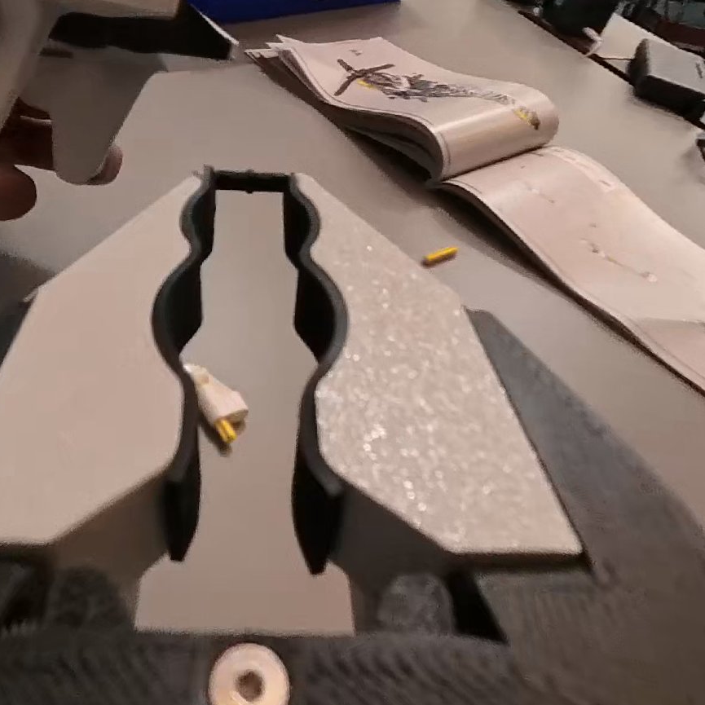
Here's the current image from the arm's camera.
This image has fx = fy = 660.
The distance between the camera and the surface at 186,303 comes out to 10 cm.
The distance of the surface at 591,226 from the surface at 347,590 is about 27 cm.
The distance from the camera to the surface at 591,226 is 40 cm.
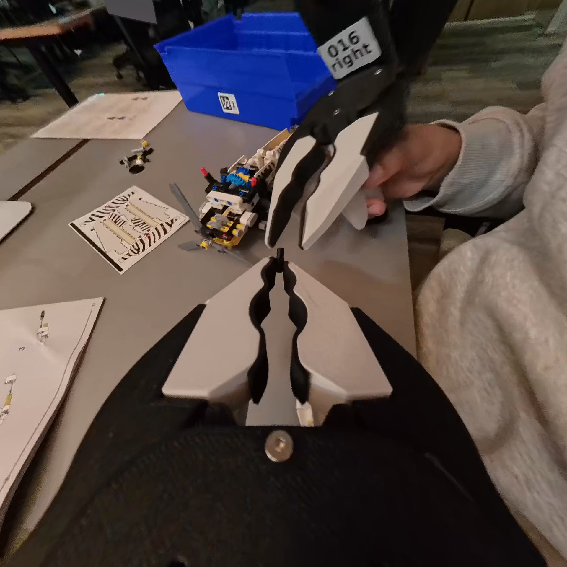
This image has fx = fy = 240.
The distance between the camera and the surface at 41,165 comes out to 44 cm.
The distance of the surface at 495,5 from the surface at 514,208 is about 451 cm.
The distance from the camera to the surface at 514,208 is 26 cm.
